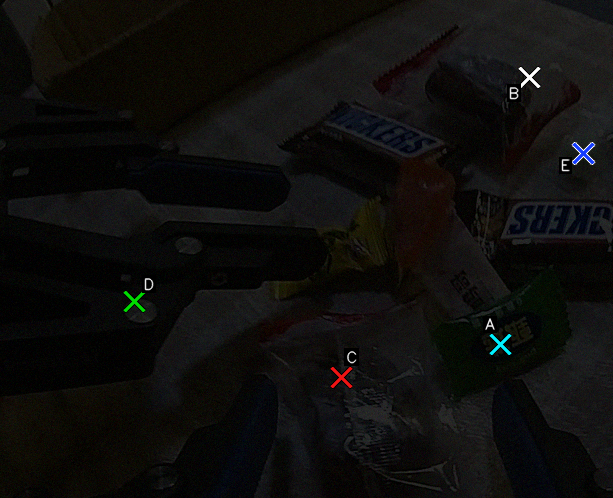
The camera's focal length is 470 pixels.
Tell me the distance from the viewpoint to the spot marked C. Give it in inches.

5.0 inches.

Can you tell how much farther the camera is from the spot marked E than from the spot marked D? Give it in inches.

2.4 inches.

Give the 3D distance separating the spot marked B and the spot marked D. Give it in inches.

6.4 inches.

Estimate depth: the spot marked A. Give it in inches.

5.1 inches.

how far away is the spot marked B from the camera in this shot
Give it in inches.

6.5 inches.

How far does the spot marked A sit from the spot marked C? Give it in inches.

1.9 inches.

